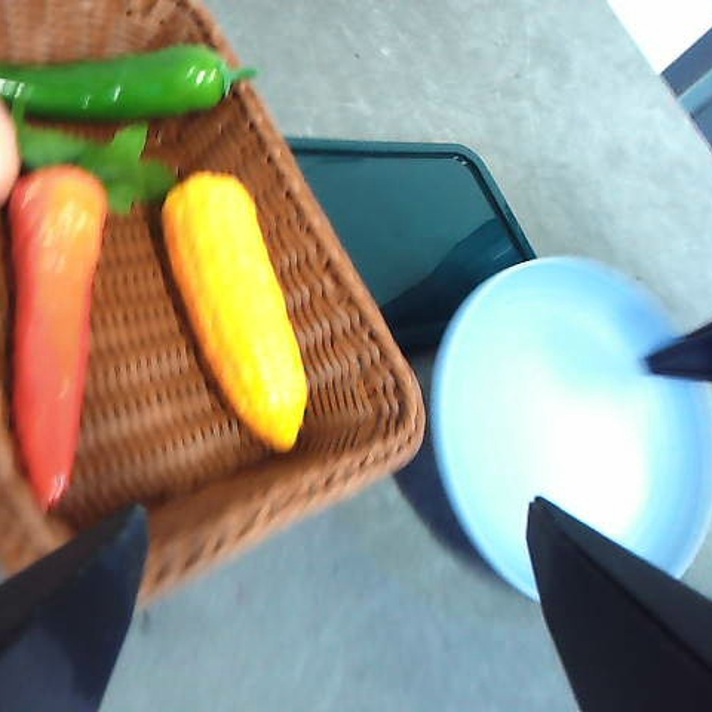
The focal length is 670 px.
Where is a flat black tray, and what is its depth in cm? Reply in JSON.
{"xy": [402, 223], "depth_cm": 49.3}
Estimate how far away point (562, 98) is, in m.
0.753
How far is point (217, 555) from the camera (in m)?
0.243
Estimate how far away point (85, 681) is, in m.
0.099
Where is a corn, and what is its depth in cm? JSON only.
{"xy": [235, 304], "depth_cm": 31.3}
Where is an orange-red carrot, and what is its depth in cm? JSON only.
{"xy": [54, 312], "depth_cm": 27.8}
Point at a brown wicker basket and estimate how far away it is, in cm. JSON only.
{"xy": [350, 349], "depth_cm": 34.0}
